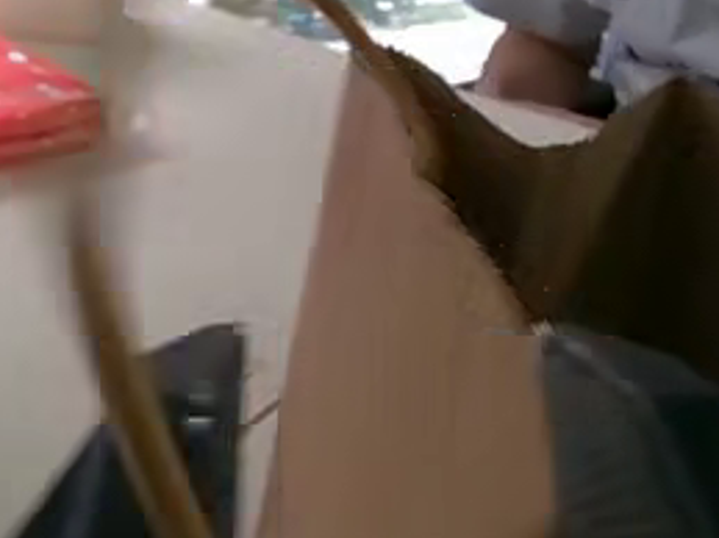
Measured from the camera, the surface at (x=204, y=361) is 3.4 inches away.
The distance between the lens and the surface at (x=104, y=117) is 23.1 inches.
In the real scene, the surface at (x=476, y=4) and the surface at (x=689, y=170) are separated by 31.1 inches, point to point.
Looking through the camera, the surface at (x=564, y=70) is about 38.0 inches away.
